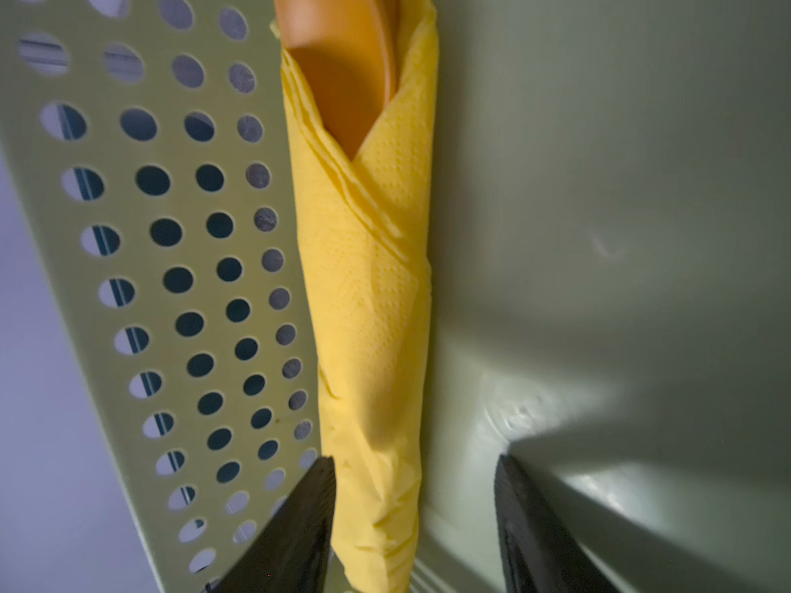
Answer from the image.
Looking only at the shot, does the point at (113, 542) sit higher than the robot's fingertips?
No.
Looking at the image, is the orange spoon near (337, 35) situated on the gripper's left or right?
Left.
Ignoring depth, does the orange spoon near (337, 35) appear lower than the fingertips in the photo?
No.
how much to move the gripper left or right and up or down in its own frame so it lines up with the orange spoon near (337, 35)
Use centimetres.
Left by 1.6 cm, up by 10.1 cm.
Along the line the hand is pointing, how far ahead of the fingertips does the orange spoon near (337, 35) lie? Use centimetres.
2.8 cm.
